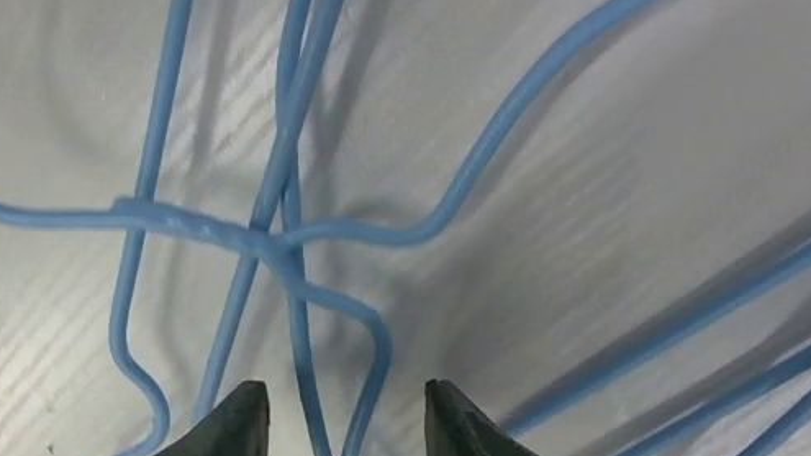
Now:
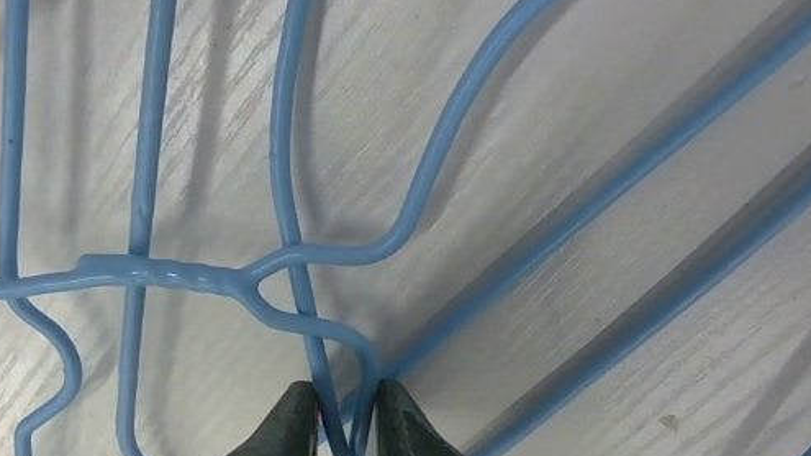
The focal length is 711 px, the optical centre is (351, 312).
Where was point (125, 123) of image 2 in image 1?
[250, 196]
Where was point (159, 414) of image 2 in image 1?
out of view
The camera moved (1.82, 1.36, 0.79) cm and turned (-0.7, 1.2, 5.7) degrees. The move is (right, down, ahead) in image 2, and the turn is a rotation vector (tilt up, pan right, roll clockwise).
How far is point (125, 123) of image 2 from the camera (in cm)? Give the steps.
Same point in image 1: (250, 196)
Lens distortion: small
Corrected for the turn = (250, 196) rotated by (0.7, -1.2, -5.7) degrees = (223, 198)
Shift in x = 223 - 125 = 98 px
Pixels from centre = 223 - 351 = -128 px
Depth = (focal length × move right - pixels from centre × move ahead) / shift = (711 × 1.82 - (-128) × 0.79) / 98 = (1294.02 - (-101.12)) / 98 = 1395.14 / 98 = 14.2 cm
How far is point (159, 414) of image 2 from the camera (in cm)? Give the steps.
Same point in image 1: out of view, so can't triangulate
Depth by eye ≈ 16.7 cm
